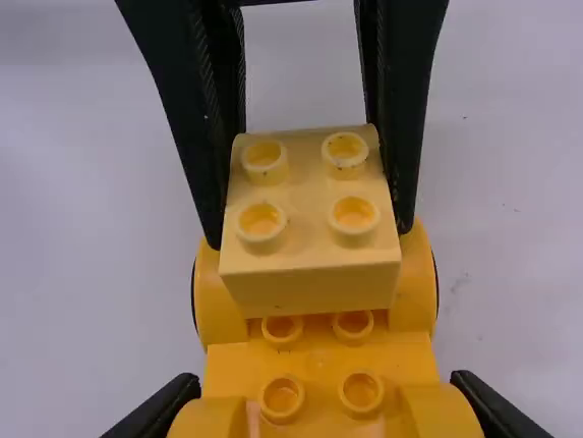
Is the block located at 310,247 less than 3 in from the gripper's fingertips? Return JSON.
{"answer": true}

